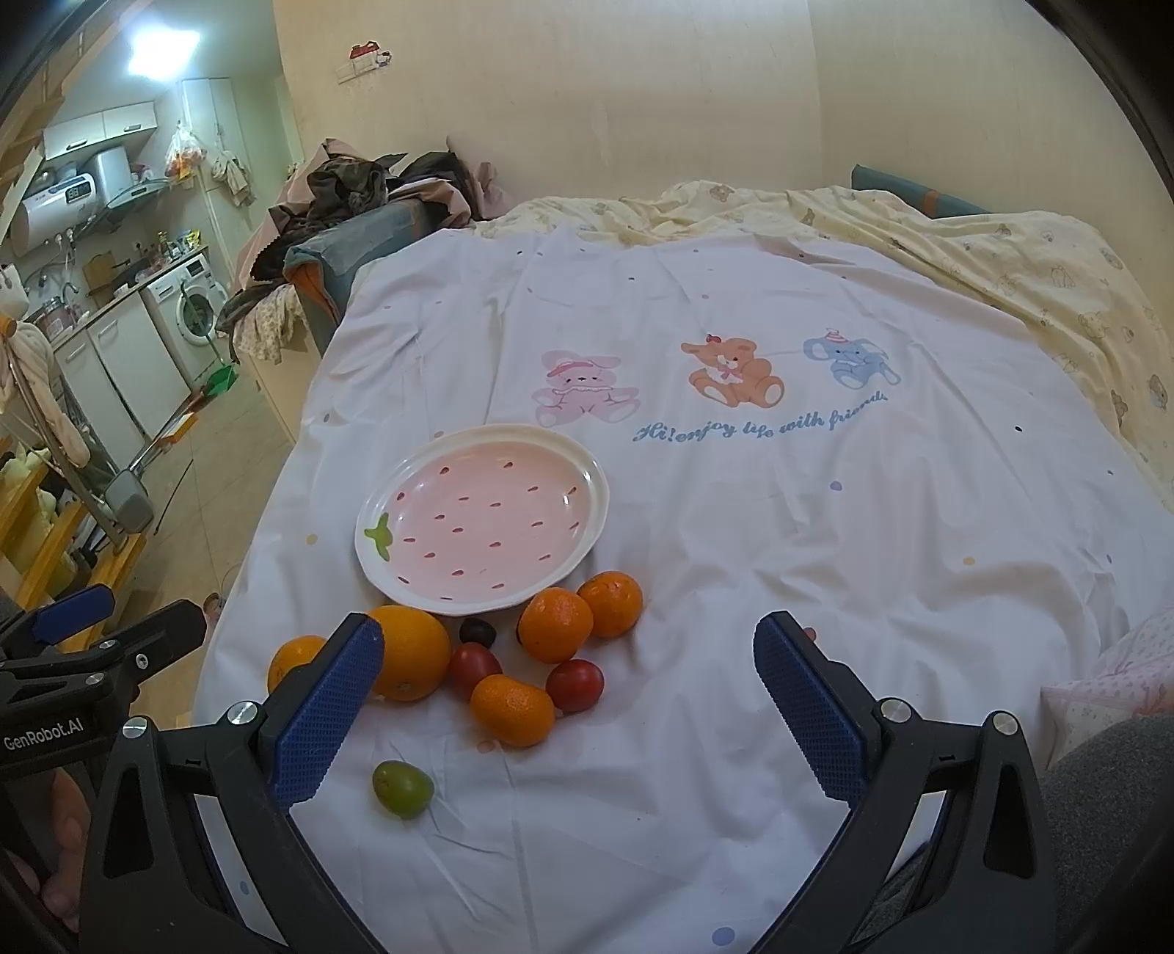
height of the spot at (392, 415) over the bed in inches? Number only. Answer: 1.1
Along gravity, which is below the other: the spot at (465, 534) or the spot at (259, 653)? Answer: spot at (465, 534)
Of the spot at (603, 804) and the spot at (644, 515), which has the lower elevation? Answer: spot at (644, 515)
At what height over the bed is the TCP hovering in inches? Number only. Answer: 5.5
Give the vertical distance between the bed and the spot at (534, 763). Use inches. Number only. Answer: 0.7
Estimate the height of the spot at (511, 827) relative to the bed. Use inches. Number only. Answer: 0.8
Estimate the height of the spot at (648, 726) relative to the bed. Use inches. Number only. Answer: 0.7
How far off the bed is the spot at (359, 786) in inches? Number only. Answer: 1.0
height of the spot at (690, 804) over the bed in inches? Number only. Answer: 0.6
